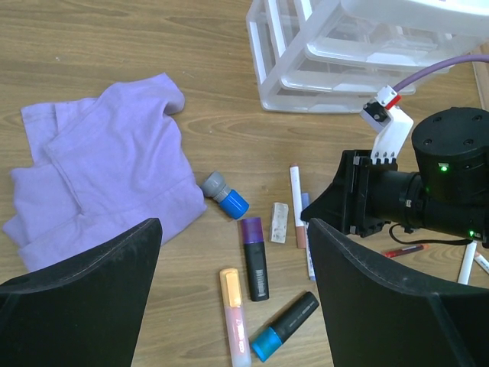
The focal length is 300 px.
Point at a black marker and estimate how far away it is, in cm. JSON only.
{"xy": [284, 326], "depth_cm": 37.5}
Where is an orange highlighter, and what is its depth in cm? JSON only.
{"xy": [234, 313], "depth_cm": 35.8}
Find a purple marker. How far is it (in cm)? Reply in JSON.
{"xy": [254, 256], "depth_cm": 38.2}
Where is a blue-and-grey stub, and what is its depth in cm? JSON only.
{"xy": [225, 195], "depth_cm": 37.5}
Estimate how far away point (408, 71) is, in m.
0.390
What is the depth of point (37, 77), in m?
0.359
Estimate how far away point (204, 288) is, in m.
0.368
